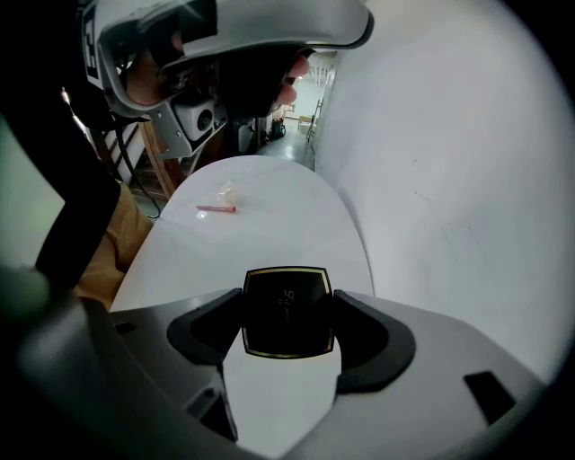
pixel [247, 145] camera depth: 2.05 m.
viewer distance to pixel [168, 191]: 0.85 m.
sensor-to-pixel [194, 117] distance: 0.07 m.
